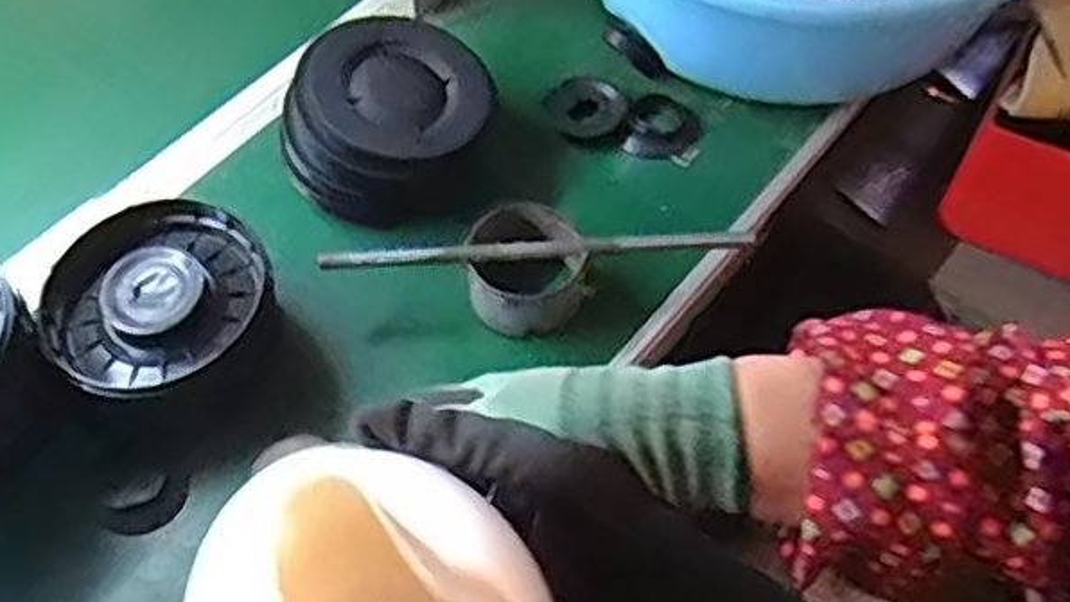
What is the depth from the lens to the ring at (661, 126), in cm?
79.5
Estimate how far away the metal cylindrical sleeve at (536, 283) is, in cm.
68.7
